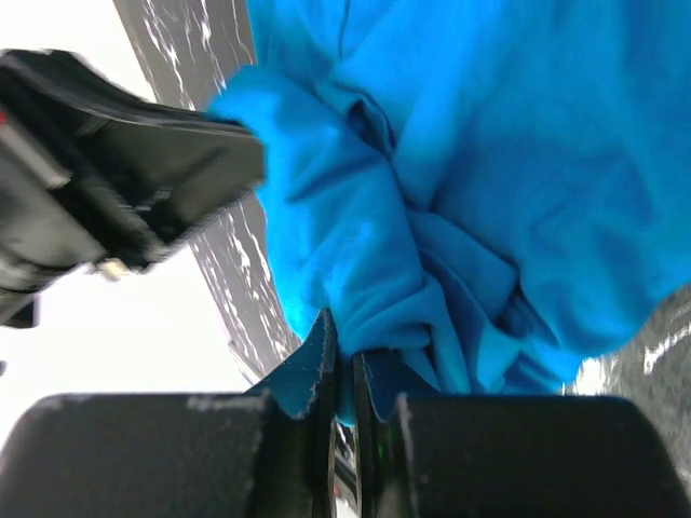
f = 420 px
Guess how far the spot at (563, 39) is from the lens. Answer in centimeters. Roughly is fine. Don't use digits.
twelve centimetres

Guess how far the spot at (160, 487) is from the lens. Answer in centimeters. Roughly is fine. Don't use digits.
three centimetres

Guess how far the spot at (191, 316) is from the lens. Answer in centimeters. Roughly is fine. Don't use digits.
eighty centimetres

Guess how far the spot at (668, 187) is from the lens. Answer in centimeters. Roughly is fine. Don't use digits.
twelve centimetres

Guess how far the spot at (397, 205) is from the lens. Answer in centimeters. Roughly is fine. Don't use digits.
fifteen centimetres

